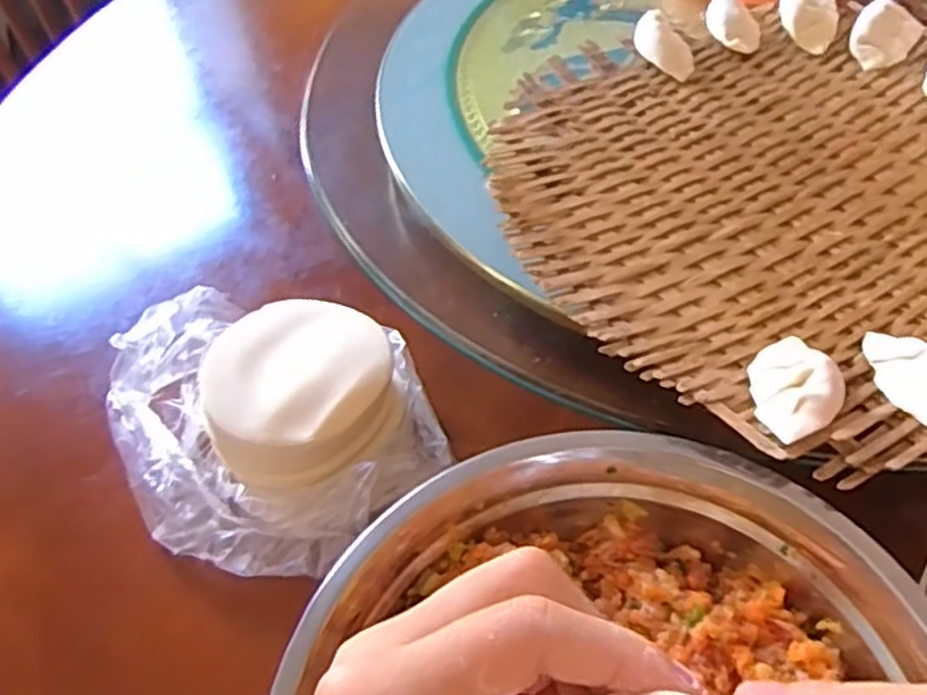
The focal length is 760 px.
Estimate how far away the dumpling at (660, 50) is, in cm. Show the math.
Opposite edges: (639, 19), (688, 78)
True size ≈ 5.3 cm
Apparent size = √((688 − 639)² + (78 − 19)²) = 77 px
Depth = focal length × true size ÷ apparent size = 760 × 5.3 ÷ 77 = 52.3 cm
